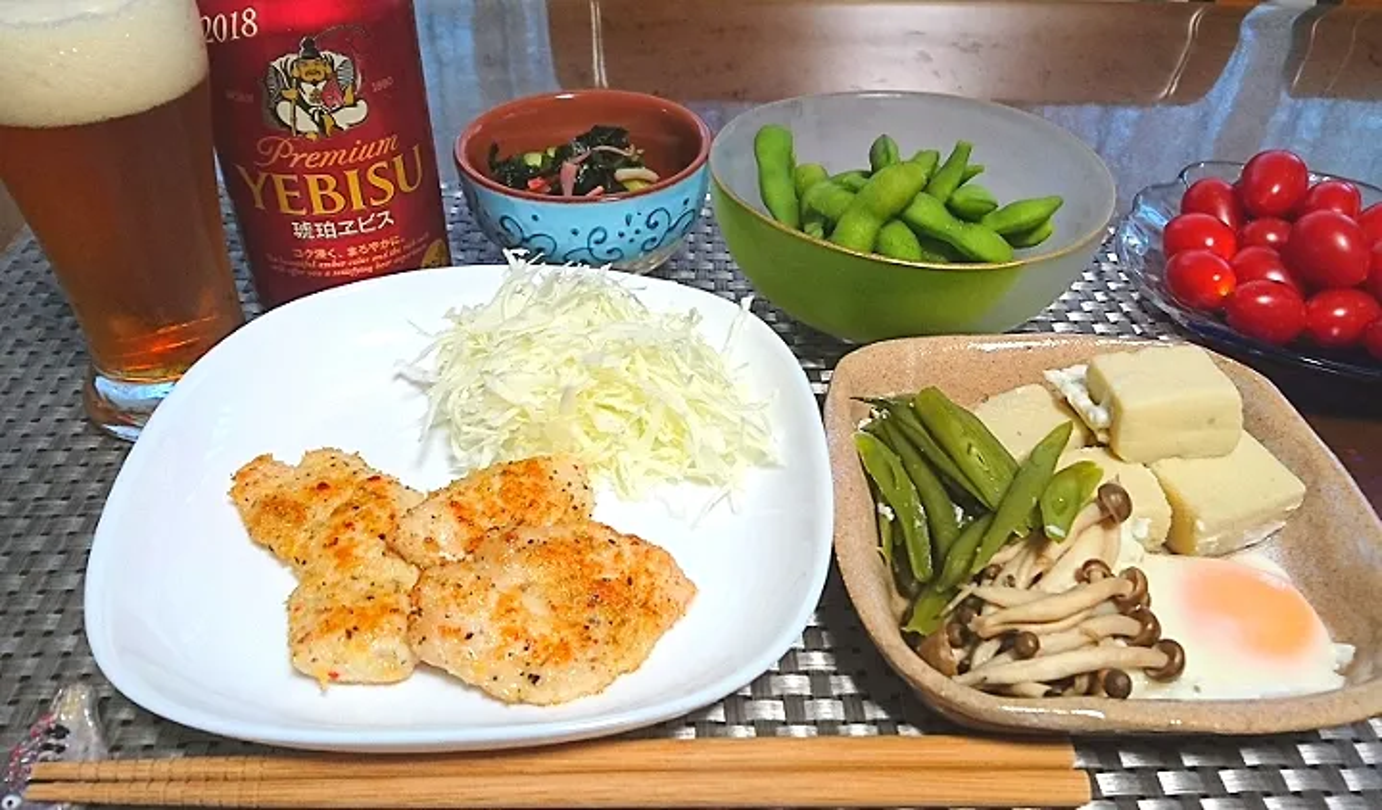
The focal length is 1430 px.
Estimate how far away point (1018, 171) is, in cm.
50.1
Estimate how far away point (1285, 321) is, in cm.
45.7
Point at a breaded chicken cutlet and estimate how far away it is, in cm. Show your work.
Pixel: (548, 609)
Endpoints: (409, 632), (693, 590)
Apparent size = √((693 − 409)² + (632 − 590)²) = 287 px
Physical size ≈ 7.0 cm
Depth = focal length × physical size / apparent size = 1430 × 7.0 / 287 = 34.9 cm
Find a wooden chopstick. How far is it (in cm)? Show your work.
Pixel: (607, 759)
Endpoints: (39, 774), (1068, 751)
Apparent size = √((1068 − 39)² + (774 − 751)²) = 1029 px
Physical size ≈ 24.0 cm
Depth = focal length × physical size / apparent size = 1430 × 24.0 / 1029 = 33.4 cm
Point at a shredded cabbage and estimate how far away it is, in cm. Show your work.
Pixel: (590, 382)
Endpoints: (432, 344), (770, 432)
Apparent size = √((770 − 432)² + (432 − 344)²) = 349 px
Physical size ≈ 10.3 cm
Depth = focal length × physical size / apparent size = 1430 × 10.3 / 349 = 42.2 cm
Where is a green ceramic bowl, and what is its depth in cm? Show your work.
Pixel: (887, 281)
Endpoints: (714, 212), (1110, 215)
Apparent size = √((1110 − 714)² + (215 − 212)²) = 396 px
Physical size ≈ 12.6 cm
Depth = focal length × physical size / apparent size = 1430 × 12.6 / 396 = 45.5 cm
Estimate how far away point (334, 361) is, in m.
0.43
